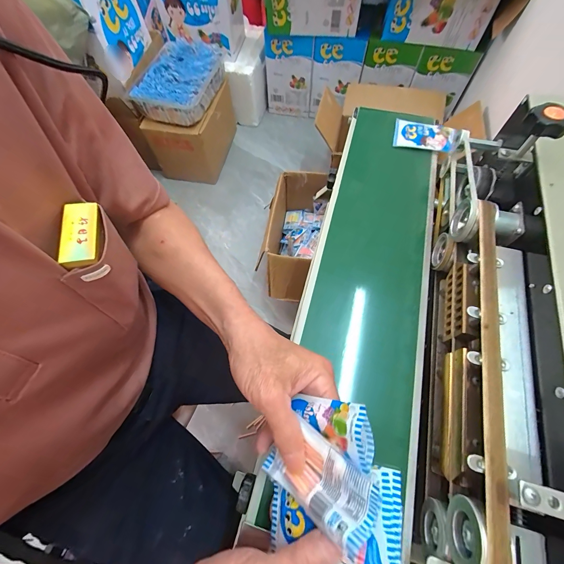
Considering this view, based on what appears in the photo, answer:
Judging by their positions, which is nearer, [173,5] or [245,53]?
[173,5]

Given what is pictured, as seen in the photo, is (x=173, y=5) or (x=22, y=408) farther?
(x=173, y=5)

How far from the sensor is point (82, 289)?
0.211 meters

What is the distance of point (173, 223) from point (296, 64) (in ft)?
4.589

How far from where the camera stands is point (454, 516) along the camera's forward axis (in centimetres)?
22.3

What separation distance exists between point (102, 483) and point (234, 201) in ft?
3.701

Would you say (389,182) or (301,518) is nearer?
(301,518)

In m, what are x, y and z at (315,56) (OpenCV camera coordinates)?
(0.151, -1.029, 1.267)

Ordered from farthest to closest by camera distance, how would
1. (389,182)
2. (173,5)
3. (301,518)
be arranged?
(173,5)
(389,182)
(301,518)

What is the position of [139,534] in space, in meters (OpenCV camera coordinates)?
(-0.184, 0.324, 0.357)

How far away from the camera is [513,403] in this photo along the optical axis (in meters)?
0.226

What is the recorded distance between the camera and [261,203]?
1276 mm

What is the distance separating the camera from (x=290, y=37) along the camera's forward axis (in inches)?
47.44

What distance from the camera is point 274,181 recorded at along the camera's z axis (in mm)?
1349

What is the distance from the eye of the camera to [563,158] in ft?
1.061

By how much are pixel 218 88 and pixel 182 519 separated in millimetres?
1466

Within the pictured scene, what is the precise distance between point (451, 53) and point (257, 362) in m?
1.640

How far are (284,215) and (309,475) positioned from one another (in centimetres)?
101.8

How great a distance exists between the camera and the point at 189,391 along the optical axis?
0.482 metres

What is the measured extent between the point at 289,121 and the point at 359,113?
1200mm

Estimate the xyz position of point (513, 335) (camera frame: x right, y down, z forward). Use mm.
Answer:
(211, 49, 253)

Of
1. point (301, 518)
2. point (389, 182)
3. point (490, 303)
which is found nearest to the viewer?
point (301, 518)

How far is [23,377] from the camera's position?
0.621 feet
